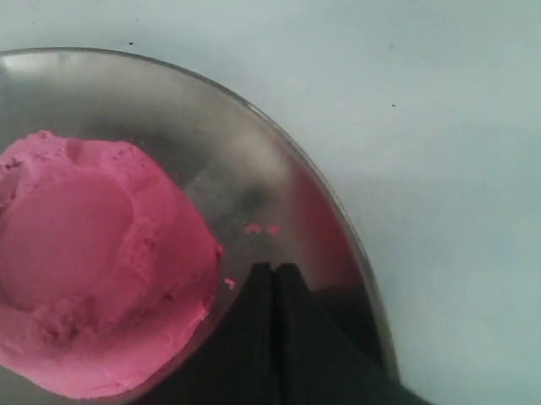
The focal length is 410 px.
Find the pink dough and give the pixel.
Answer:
[92, 271]

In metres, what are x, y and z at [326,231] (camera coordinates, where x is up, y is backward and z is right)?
(-0.017, -0.145, 0.020)

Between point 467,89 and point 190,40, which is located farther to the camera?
point 190,40

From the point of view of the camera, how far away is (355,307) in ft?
0.427

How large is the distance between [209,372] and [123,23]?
0.664 ft

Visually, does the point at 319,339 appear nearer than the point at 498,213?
Yes

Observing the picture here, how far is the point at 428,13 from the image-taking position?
209 millimetres

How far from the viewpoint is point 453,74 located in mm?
186

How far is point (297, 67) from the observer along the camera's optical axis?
0.193 meters

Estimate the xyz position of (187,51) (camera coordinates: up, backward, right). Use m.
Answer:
(0.065, -0.205, -0.040)

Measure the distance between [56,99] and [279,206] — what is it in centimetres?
10.8

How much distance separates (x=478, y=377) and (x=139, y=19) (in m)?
0.216

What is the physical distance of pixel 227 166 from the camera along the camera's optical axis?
0.535 ft

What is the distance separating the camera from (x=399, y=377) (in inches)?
4.68

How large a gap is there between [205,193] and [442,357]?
0.098 metres

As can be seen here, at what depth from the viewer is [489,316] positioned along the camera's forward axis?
12.7 cm

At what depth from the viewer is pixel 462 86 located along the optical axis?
0.182m
